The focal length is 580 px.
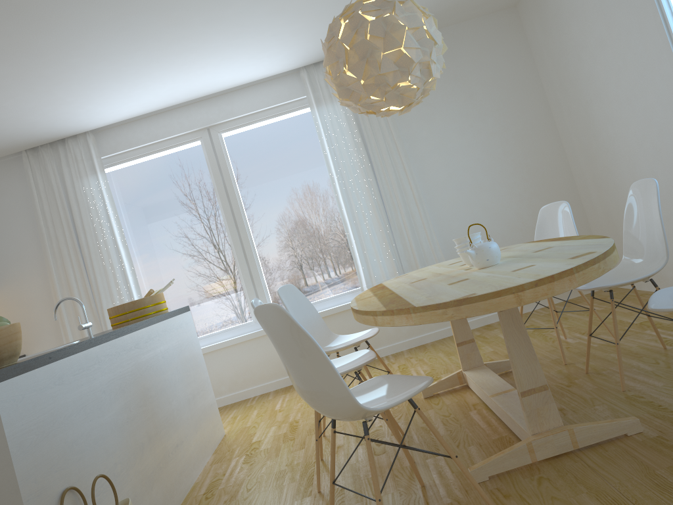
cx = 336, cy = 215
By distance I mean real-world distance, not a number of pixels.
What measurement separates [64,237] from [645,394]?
4.67 m

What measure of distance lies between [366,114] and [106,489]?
2070 mm

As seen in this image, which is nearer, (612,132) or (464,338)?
(464,338)

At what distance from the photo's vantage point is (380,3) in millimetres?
2806

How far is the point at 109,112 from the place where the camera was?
4.93 meters

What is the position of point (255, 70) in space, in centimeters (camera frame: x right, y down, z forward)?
(-69, -125, 501)

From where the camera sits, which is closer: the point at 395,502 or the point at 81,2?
the point at 395,502

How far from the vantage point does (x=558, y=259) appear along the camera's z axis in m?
2.18

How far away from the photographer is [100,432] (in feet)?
7.81

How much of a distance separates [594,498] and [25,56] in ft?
12.2

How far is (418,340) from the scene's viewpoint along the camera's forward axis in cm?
518

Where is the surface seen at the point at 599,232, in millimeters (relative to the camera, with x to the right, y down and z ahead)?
(2308, 146, 5114)

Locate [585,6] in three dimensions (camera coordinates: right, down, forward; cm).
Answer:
(181, -152, 423)

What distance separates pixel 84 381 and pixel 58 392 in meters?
0.21

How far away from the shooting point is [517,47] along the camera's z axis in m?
5.37

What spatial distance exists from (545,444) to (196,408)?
2.26 meters

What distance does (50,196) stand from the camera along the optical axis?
17.2 feet

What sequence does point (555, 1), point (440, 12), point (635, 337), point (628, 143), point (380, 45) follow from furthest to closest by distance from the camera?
point (440, 12) → point (555, 1) → point (628, 143) → point (635, 337) → point (380, 45)

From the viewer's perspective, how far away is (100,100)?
462 centimetres

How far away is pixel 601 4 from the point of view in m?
4.04

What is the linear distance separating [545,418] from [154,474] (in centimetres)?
181

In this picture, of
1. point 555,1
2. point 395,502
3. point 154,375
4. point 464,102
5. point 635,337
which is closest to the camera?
point 395,502

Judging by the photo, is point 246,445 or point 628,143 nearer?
point 246,445
